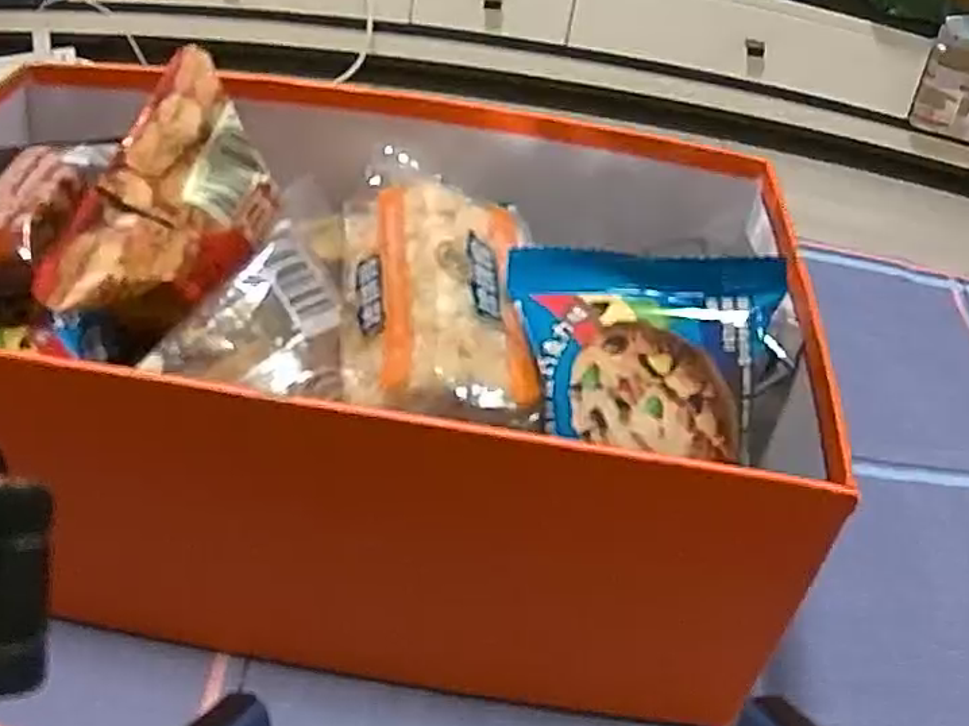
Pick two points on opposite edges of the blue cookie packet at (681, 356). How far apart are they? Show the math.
True size ≈ 6.0 cm
Edge pixels: (531, 350), (770, 361)
Apparent size = √((770 − 531)² + (361 − 350)²) = 239 px
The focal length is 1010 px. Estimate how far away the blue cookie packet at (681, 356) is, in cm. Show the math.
Distance from the camera = focal length × true size ÷ apparent size = 1010 × 6.0 ÷ 239 = 25.4 cm
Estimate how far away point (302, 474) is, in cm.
22.8
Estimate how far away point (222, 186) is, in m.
0.260
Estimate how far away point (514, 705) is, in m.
0.290
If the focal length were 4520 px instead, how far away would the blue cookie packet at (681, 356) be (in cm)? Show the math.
Distance from the camera = focal length × true size ÷ apparent size = 4520 × 6.0 ÷ 239 = 113.5 cm
